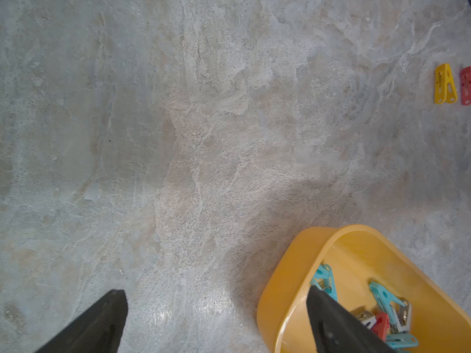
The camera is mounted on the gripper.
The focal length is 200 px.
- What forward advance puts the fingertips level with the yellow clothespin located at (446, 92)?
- It's 26 centimeters.
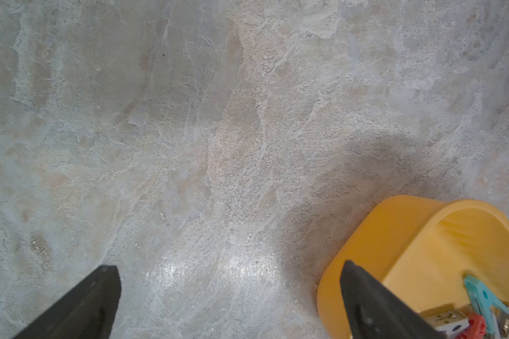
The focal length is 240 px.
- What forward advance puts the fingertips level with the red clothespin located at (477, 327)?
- It's 7 centimeters.
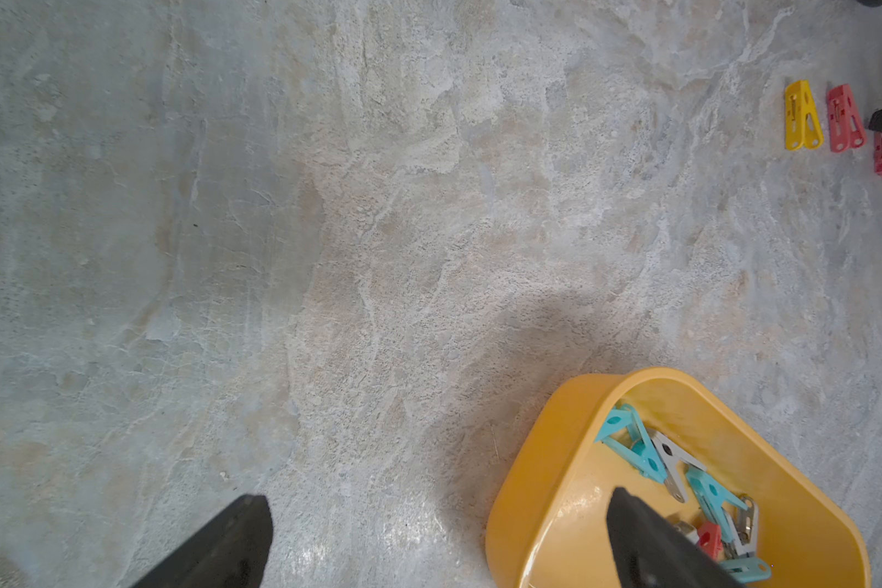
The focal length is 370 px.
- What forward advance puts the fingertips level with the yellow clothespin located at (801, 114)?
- It's 29 centimeters.
